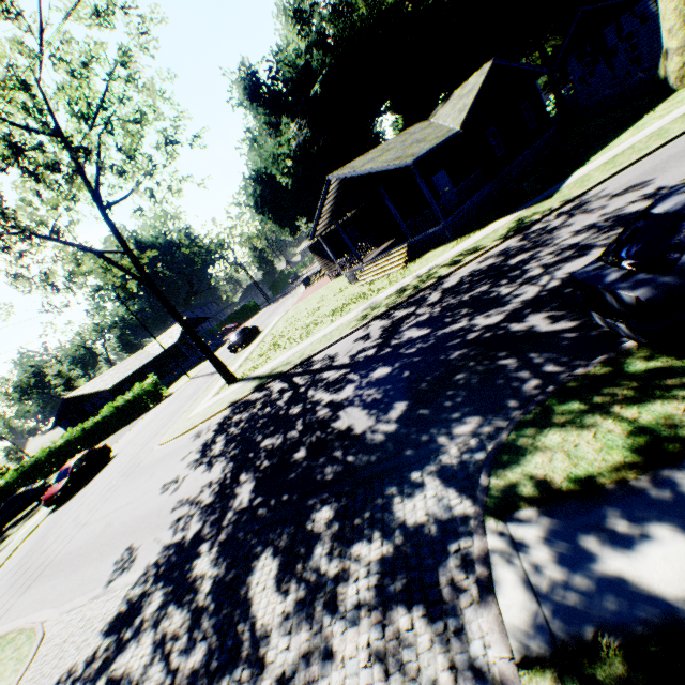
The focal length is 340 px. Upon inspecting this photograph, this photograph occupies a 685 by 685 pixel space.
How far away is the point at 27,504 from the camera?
2739 cm

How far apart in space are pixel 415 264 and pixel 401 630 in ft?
56.0

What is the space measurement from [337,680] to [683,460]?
4.21 meters

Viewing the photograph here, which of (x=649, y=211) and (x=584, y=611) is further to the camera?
(x=649, y=211)

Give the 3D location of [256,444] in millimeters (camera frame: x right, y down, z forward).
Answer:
(-2677, 3176, 10641)

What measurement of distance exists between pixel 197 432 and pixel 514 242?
52.0 feet

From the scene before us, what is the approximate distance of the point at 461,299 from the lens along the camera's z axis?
10.6 m

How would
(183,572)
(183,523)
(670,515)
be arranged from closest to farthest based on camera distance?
1. (670,515)
2. (183,572)
3. (183,523)

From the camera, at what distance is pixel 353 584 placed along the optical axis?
444 centimetres

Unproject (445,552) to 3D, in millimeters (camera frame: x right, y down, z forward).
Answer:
(1230, 2504, 4078)

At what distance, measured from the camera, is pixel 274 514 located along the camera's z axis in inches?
272

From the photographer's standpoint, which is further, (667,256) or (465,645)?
(667,256)

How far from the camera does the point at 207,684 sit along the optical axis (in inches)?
179

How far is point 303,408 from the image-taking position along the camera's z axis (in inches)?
427

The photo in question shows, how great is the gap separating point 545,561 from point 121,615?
832 cm

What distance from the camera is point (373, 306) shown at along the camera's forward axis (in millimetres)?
16141

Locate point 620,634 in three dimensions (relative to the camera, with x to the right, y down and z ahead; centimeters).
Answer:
(216, 227, 266)

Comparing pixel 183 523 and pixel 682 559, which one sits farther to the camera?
pixel 183 523

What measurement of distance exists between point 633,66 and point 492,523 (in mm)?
34703

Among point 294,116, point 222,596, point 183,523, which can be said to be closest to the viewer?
point 222,596

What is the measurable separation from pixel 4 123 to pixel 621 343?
2049 centimetres

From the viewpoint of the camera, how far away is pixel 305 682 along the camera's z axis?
383cm

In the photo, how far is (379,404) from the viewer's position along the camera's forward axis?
26.7ft
